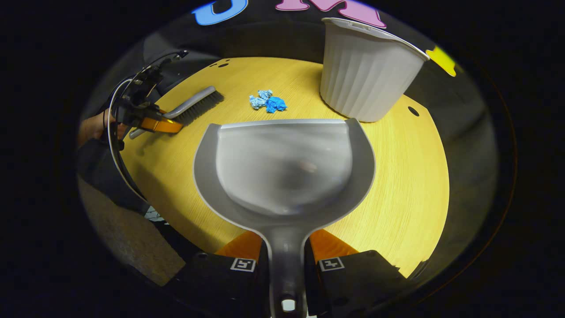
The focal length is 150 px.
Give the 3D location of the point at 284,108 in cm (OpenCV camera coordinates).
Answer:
(0.3, -13.8, 29.9)

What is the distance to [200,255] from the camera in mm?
63

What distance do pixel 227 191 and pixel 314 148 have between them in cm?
12.9

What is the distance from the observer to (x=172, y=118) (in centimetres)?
25.5

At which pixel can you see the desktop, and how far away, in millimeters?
[397,176], 215 millimeters

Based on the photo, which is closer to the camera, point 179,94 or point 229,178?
point 229,178

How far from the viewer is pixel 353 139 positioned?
0.569ft

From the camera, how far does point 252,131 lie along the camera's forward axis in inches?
7.43

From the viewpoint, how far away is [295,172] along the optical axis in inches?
6.98

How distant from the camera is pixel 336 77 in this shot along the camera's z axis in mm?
209

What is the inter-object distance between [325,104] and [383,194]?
0.871ft

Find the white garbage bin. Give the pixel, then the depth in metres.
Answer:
[364, 84], 0.175 metres

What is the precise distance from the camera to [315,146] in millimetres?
183

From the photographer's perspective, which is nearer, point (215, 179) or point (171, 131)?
point (215, 179)

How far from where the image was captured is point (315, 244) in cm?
9.5

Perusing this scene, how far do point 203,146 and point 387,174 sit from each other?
0.315m

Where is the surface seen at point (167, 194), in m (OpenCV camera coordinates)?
(-0.246, 0.078, 0.218)

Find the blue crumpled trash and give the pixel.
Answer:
(268, 102)

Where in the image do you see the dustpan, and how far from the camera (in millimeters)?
[284, 168], 180 millimeters

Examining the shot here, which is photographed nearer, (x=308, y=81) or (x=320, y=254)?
(x=320, y=254)

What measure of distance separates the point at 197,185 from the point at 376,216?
26.9 centimetres
